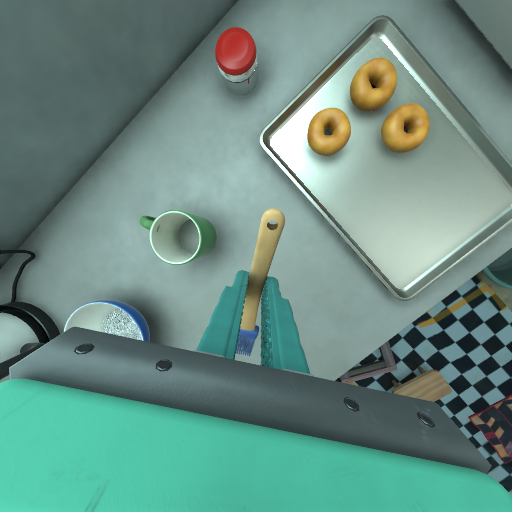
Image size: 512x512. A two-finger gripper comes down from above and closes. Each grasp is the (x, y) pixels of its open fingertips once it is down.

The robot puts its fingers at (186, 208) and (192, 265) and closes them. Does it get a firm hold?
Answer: Yes

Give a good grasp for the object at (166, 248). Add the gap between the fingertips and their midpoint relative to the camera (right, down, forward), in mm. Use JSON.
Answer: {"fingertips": [[195, 212], [199, 260]], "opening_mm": 90, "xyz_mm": [-110, -36, 404]}

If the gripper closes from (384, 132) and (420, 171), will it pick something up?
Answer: No

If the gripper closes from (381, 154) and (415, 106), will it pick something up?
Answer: Yes

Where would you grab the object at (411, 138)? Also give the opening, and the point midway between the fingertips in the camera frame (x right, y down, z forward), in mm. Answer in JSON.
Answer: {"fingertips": [[384, 110], [416, 155]], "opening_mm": 90, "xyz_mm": [238, -202, 353]}

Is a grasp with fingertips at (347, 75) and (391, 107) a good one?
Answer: Yes

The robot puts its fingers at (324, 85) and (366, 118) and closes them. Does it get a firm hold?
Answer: No

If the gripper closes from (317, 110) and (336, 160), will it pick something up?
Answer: Yes

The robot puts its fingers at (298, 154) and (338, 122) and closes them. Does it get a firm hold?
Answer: No

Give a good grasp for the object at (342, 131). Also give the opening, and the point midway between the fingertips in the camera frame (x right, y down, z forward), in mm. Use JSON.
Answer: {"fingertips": [[303, 123], [349, 149]], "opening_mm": 90, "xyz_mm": [119, -202, 362]}

